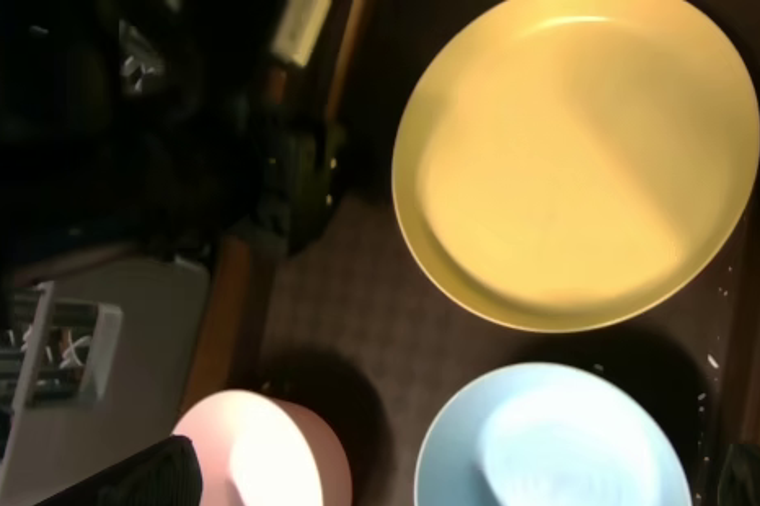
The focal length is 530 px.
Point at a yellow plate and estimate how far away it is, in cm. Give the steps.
Pixel: (576, 152)
Opposite edges: (393, 165), (755, 165)
Apparent size = 755 − 393 = 362 px
Physical size ≈ 18.4 cm
Depth = focal length × physical size / apparent size = 530 × 18.4 / 362 = 26.9 cm
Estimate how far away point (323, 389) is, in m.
0.328
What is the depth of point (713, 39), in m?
0.247
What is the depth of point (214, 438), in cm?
32.0
